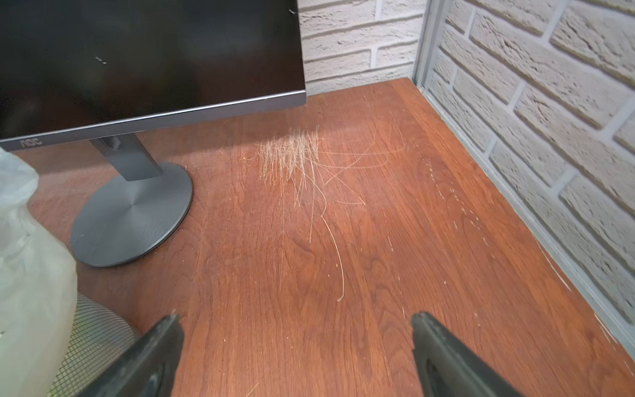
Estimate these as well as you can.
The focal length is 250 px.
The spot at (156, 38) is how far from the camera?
The z-distance from the camera to the spot at (156, 38) is 194 millimeters.
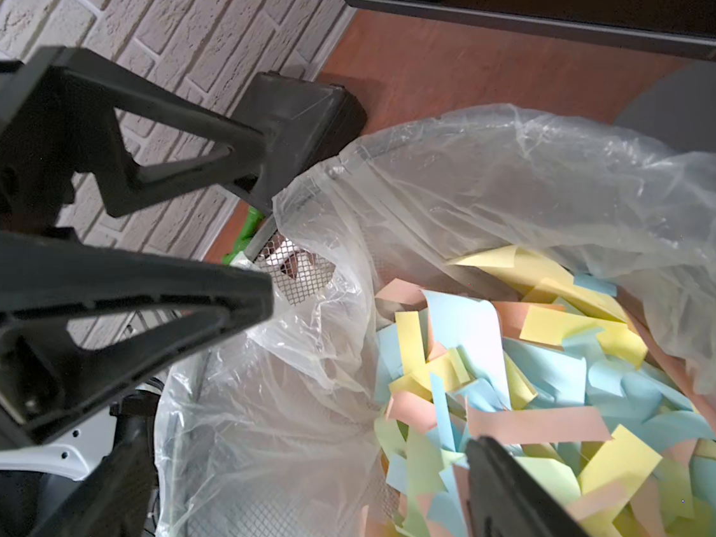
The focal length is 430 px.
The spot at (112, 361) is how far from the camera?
The z-distance from the camera to the spot at (112, 361) is 127 millimeters.
